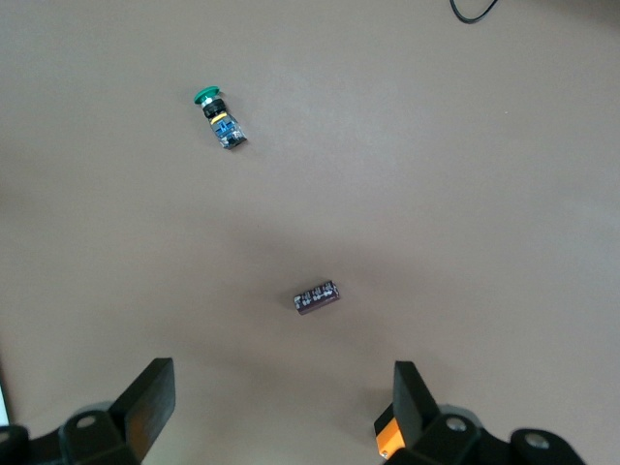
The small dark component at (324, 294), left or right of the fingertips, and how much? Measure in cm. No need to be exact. 3 cm right
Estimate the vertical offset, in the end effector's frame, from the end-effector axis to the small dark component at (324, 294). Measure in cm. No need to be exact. 7 cm down
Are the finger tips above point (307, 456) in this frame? yes
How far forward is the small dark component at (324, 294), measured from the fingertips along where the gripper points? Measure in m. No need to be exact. approx. 0.36 m
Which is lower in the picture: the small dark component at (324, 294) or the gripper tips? the gripper tips
